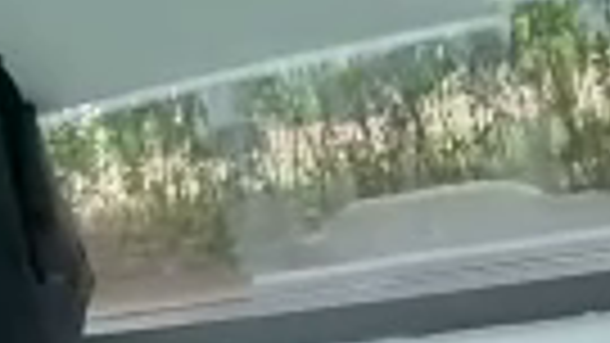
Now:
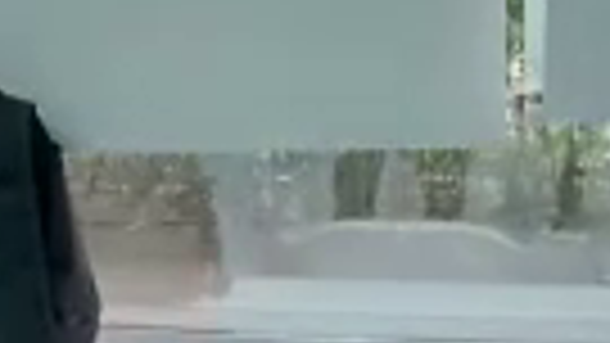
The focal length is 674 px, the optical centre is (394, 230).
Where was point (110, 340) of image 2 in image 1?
[119, 322]
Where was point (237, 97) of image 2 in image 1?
[203, 16]
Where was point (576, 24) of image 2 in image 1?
out of view
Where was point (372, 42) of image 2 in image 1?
out of view
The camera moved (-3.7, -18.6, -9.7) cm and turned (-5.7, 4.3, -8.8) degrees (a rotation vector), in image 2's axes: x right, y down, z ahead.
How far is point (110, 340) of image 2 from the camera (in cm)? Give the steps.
In image 1: (119, 322)
Lens distortion: too large to triangulate
Depth ~ 99.7 cm
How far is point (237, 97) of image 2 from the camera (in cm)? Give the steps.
In image 1: (203, 16)
Lens distortion: too large to triangulate
Depth ~ 77.4 cm
